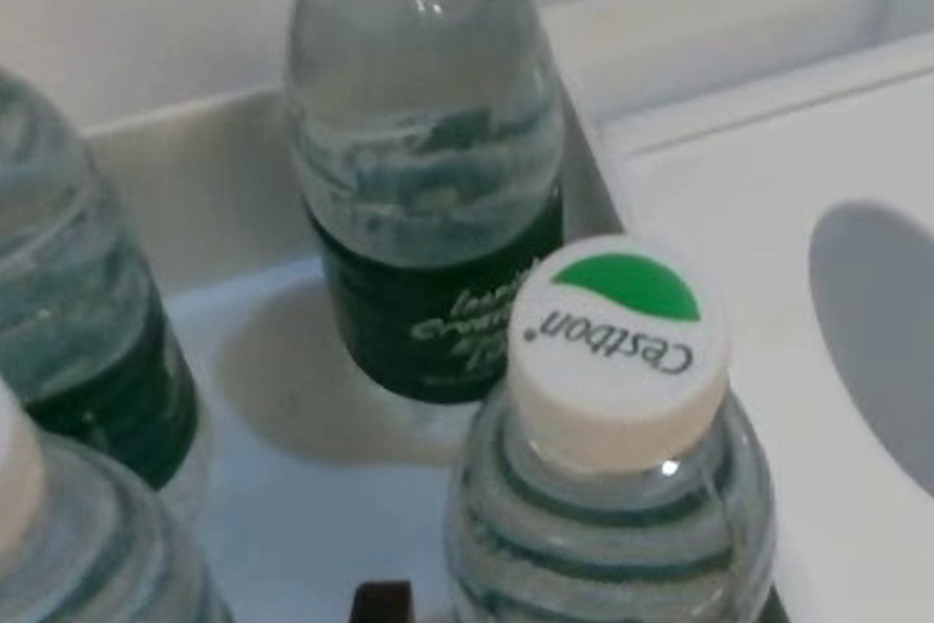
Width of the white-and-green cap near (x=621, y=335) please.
The white-and-green cap near (x=621, y=335): about 3.1 centimetres.
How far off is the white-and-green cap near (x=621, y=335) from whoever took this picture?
The camera is 21.2 centimetres from the white-and-green cap near (x=621, y=335).
